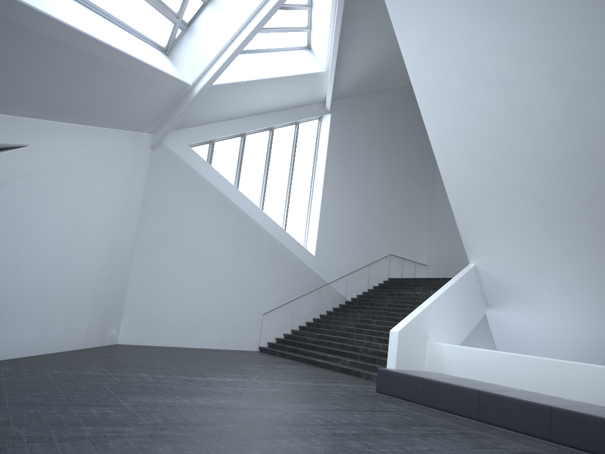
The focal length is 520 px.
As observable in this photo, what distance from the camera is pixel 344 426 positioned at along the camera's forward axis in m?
6.71

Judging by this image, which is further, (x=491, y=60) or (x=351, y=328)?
(x=351, y=328)

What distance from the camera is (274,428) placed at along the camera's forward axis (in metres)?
6.07

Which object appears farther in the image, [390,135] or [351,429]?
[390,135]

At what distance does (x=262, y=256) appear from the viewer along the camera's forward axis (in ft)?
60.1

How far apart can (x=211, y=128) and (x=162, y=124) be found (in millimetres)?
2289

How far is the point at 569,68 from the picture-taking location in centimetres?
978

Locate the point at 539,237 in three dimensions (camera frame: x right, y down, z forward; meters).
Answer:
(6.26, 0.27, 13.82)

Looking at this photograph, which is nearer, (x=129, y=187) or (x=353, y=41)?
(x=129, y=187)

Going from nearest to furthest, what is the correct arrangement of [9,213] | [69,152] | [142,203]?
1. [9,213]
2. [69,152]
3. [142,203]

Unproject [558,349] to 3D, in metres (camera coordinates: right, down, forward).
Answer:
(8.27, 3.94, 16.91)

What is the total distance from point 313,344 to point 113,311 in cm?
629

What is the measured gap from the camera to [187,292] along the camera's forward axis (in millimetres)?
15981

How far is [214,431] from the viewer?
5.60 metres

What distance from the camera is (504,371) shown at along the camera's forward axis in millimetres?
11710

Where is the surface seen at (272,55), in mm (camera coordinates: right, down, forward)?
(-966, -5556, 16962)

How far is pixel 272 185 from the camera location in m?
19.6

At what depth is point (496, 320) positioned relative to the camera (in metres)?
18.9

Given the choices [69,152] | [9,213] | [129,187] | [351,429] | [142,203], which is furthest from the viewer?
[142,203]

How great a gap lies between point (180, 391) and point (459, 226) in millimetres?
11230

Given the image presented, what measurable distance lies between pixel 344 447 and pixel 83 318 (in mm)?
8293

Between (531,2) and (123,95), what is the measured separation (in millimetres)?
8275

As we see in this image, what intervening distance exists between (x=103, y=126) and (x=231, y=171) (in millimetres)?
6541
